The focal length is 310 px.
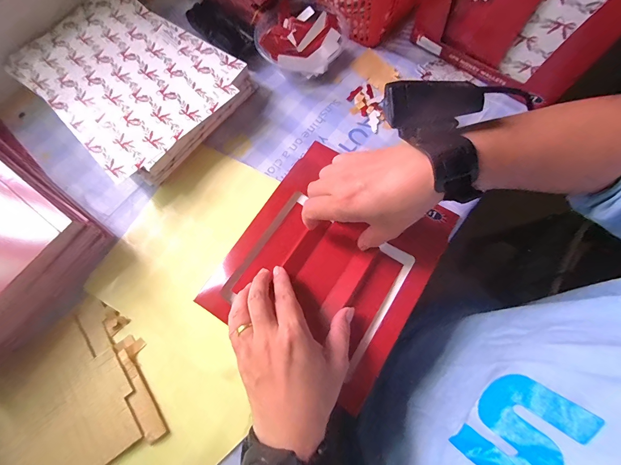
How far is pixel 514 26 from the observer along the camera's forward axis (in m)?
0.379

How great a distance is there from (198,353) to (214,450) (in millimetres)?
88

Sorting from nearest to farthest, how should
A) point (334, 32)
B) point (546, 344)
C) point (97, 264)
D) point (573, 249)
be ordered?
1. point (546, 344)
2. point (97, 264)
3. point (334, 32)
4. point (573, 249)

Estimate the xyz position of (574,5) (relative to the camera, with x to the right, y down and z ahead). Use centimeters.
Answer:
(24.6, -21.2, 29.1)

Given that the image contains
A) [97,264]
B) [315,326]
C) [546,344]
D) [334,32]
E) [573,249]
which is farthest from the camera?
[573,249]

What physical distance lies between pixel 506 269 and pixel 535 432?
50.0cm

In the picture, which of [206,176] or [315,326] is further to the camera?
[206,176]

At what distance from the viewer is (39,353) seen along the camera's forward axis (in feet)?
1.070

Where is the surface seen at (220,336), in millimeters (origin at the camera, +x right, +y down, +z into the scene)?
(-93, 109, 326)

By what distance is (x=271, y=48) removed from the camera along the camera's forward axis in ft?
1.294

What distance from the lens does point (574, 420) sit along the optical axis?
200mm

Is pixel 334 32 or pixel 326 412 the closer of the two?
pixel 326 412

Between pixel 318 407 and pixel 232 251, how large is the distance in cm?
18.7

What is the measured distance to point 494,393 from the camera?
24.1cm

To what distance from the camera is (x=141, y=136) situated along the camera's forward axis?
14.10 inches

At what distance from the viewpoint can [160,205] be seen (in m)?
0.378

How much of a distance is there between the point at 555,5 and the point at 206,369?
0.495 metres

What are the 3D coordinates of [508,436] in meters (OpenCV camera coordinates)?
(0.137, 0.141, 0.216)

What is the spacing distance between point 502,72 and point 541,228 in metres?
0.364

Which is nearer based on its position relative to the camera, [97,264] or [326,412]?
[326,412]

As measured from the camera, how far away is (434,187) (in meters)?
0.242

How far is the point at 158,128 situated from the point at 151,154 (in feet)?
0.112

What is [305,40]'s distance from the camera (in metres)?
0.401
